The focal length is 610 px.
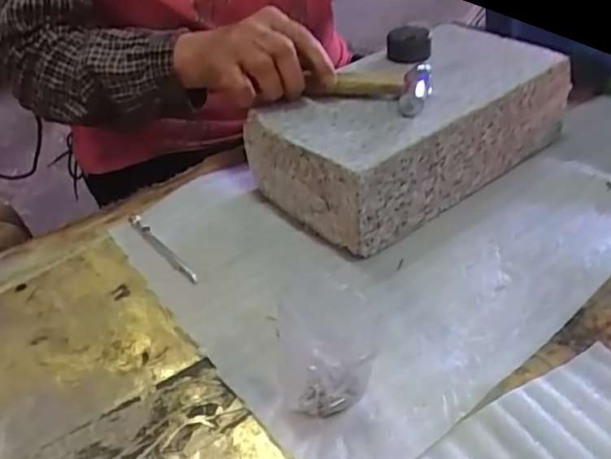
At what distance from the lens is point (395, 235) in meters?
0.456

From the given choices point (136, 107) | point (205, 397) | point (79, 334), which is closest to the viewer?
point (205, 397)

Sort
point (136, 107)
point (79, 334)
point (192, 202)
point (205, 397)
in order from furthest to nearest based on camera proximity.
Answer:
point (136, 107) → point (192, 202) → point (79, 334) → point (205, 397)

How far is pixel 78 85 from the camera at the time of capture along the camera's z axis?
0.571 m

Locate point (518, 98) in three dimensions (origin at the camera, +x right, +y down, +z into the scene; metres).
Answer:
(0.168, -0.103, 0.477)

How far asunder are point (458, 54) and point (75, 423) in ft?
1.376

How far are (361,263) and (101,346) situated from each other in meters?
0.188

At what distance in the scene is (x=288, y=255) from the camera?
463 millimetres

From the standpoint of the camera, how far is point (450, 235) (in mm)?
460

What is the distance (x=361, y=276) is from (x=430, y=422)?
12.4 cm

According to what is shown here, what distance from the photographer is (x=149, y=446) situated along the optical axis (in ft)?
1.127

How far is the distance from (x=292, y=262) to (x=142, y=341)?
121mm

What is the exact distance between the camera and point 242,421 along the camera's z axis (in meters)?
0.348

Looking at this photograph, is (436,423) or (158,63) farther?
(158,63)

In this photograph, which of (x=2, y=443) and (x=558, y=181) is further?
(x=558, y=181)

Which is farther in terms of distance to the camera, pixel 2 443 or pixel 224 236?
pixel 224 236

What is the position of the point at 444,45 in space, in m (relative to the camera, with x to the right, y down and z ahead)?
(0.128, -0.168, 0.557)

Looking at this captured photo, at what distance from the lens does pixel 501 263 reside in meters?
0.428

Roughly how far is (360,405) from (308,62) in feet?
0.885

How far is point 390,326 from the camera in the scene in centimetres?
39.7

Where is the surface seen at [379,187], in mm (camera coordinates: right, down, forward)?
(51, -29, 416)

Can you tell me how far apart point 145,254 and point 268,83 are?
0.541ft

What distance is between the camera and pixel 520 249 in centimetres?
43.6
